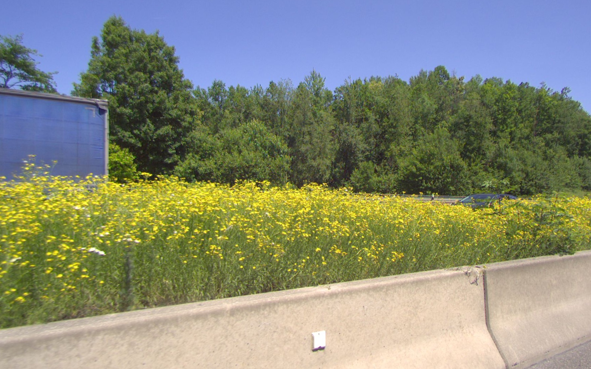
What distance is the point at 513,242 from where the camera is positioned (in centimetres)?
387

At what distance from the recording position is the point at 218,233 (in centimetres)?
253

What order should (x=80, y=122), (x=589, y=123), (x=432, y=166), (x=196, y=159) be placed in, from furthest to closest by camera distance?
(x=589, y=123)
(x=432, y=166)
(x=196, y=159)
(x=80, y=122)

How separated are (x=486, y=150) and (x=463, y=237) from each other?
62454 mm

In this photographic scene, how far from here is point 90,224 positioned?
2288 millimetres

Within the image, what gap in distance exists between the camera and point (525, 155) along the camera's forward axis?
5582 centimetres

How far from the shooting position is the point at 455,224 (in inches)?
157

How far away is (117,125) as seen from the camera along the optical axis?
37.3 ft

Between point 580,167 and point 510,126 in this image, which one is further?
point 580,167

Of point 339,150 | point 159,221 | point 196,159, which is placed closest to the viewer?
point 159,221

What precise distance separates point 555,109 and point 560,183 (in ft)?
45.6

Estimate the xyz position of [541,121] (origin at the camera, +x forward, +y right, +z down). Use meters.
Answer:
(72.67, 50.55, -12.33)

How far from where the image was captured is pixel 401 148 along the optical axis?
5488 cm

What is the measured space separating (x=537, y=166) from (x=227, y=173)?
173ft

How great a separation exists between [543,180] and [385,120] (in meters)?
25.8

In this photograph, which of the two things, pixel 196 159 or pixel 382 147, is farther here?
pixel 382 147

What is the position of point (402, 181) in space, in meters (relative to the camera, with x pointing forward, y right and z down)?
(47.52, 14.39, -0.38)

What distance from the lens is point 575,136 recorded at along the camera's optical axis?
73.2m

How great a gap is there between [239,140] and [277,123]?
41.6 metres

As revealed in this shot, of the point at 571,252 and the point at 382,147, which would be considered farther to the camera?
the point at 382,147

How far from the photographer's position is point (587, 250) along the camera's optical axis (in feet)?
14.0

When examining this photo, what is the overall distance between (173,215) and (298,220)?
0.93 m

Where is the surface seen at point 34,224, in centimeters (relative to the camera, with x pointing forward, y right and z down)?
(206, -155, 23)
